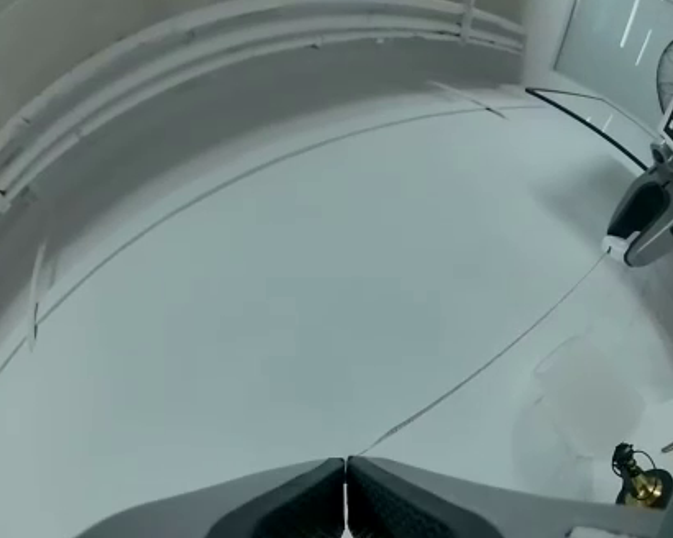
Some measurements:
Input: Is the thin tape near 485,366 nearer the camera than the spot at pixel 245,210 is?
Output: Yes
Input: Is the spot at pixel 345,194 nearer the camera than the spot at pixel 186,461 is?
Output: No
Input: Is the spot at pixel 148,402 nearer the camera than the spot at pixel 201,233 is?
Output: Yes
Input: Is the spot at pixel 476,156 nearer the camera than the spot at pixel 493,328 is?
Output: No
Input: How much distance lies between the thin tape near 485,366 and the spot at pixel 476,156, point to point?
Output: 95.7 cm
Input: Report the point-to-point distance between the spot at pixel 345,194 and the spot at pixel 148,402.
Output: 84.0 cm
